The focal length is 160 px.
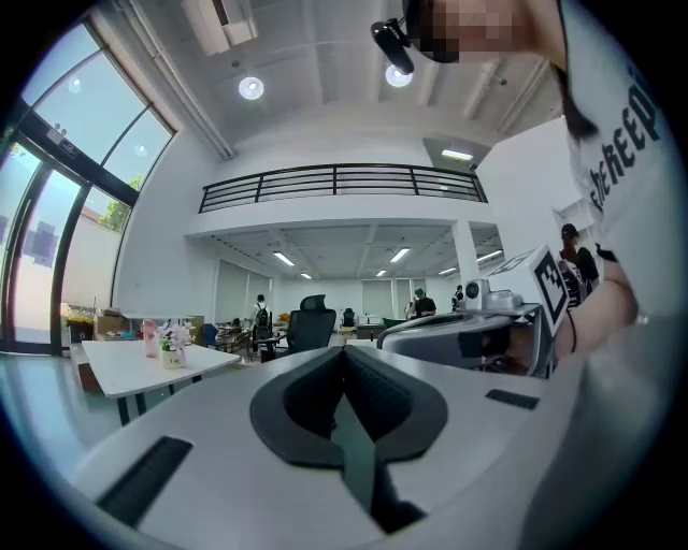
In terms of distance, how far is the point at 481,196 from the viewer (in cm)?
274.7

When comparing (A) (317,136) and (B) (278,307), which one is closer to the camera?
(A) (317,136)

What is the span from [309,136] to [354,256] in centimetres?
337.8

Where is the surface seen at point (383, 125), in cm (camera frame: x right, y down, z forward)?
(100.8, -346.9, 303.6)

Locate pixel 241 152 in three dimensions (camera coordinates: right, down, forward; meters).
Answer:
(-2.560, -3.038, 3.221)

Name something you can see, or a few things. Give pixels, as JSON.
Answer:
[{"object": "table", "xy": [141, 367]}]

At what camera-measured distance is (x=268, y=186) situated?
2842 millimetres

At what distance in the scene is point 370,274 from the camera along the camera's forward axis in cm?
591.3

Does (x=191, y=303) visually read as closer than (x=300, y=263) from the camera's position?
Yes

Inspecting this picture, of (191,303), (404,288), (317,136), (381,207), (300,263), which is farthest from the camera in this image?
(404,288)

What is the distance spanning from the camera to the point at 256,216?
251.1 cm

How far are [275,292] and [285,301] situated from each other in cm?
51.3

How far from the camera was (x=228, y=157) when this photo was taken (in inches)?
126.23

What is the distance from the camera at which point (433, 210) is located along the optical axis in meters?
2.426

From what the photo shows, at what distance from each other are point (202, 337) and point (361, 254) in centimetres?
459.3

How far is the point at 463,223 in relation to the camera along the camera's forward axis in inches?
93.58

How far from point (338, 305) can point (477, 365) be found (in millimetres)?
6061

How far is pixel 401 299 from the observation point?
19.305ft
